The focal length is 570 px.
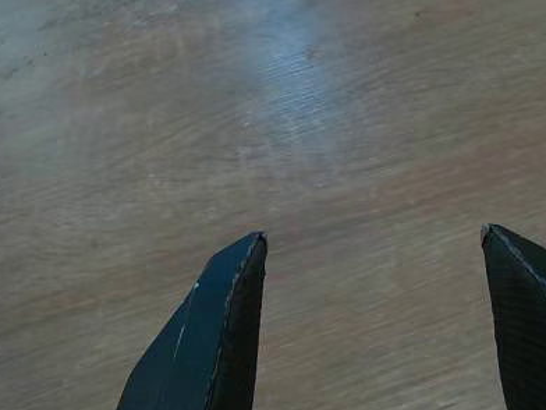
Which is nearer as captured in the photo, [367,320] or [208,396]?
[208,396]

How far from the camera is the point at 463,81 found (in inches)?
11.29

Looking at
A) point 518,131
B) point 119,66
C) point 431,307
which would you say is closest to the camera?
point 431,307

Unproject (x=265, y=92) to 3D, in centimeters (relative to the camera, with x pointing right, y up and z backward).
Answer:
(-0.4, 6.4, -32.6)

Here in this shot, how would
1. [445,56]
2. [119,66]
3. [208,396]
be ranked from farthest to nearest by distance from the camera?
[119,66]
[445,56]
[208,396]

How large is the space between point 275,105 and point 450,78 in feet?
0.310

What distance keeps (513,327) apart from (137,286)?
187 mm

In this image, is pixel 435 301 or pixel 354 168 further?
pixel 354 168

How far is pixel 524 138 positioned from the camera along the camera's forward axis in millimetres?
247

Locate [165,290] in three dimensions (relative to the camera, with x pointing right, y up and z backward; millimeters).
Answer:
(-43, -35, -245)

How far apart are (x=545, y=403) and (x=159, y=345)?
0.173 ft

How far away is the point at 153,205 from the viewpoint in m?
0.283

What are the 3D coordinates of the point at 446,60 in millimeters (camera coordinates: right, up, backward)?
(94, 78, -302)

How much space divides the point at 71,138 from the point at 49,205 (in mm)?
56

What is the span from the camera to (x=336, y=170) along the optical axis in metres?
0.266

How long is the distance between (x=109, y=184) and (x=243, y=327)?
233mm

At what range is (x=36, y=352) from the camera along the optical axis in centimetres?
24.4

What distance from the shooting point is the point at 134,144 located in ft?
1.066

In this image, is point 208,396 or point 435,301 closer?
point 208,396

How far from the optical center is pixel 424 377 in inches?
7.30

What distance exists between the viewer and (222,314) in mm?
82

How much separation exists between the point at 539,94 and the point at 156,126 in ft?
0.670

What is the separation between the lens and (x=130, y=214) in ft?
0.932
